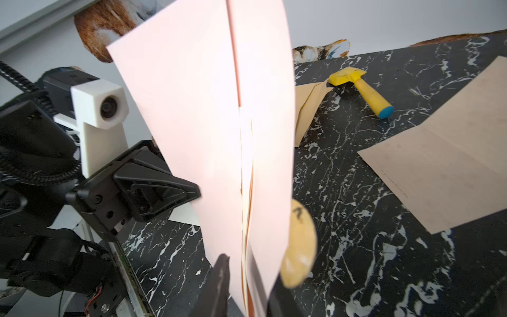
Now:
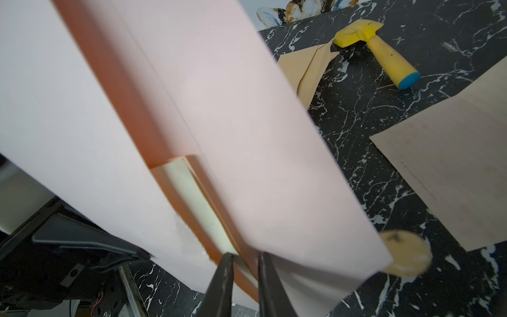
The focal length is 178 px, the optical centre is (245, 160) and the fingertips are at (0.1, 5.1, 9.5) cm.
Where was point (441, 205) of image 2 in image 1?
[412, 202]
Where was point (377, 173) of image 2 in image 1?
[363, 178]
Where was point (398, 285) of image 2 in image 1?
[381, 263]
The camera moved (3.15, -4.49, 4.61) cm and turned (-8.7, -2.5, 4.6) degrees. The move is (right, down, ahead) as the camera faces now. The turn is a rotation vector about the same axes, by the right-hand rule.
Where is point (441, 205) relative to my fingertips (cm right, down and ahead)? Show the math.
Same point in image 1: (412, 202)
Lens distortion: small
Without the rotation = (412, 202) rotated by (8.7, 2.5, -4.6) degrees = (426, 161)
Disparity in y = 161 - 205 = -44 px
Pixels from centre = 161 - 160 = 1 px
Depth = (focal length * move down - pixels from centre * move ahead) / disparity = (178 * (-4.49) - 1 * 4.61) / (-44) = (-799.22 - 4.61) / (-44) = -803.83 / (-44) = 18.3 cm
Right of the camera ≈ 20.3 cm
Down from the camera ≈ 4.4 cm
From the fingertips = (right, down, depth) - fingertips = (20.3, 4.4, 18.3) - (0.1, 5.1, 9.5) = (20.2, -0.7, 8.8) cm
Between the fingers? no
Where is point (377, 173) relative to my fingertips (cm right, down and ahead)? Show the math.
Same point in image 1: (363, 178)
Lens distortion: small
Without the rotation = (363, 178) rotated by (8.7, 2.5, -4.6) degrees = (375, 141)
Disparity in y = 141 - 173 = -32 px
Pixels from centre = 141 - 160 = -19 px
Depth = (focal length * move down - pixels from centre * move ahead) / disparity = (178 * (-4.49) - (-19) * 4.61) / (-32) = (-799.22 - (-87.59)) / (-32) = -711.63 / (-32) = 22.2 cm
Right of the camera = (x - centre x) * depth / focal length = (377 - 245) * 22.2 / 178 = 16.5 cm
Down from the camera = (y - centre y) * depth / focal length = (173 - 160) * 22.2 / 178 = 1.6 cm
From the fingertips = (right, down, depth) - fingertips = (16.5, 1.6, 22.2) - (0.1, 5.1, 9.5) = (16.4, -3.5, 12.7) cm
Between the fingers? no
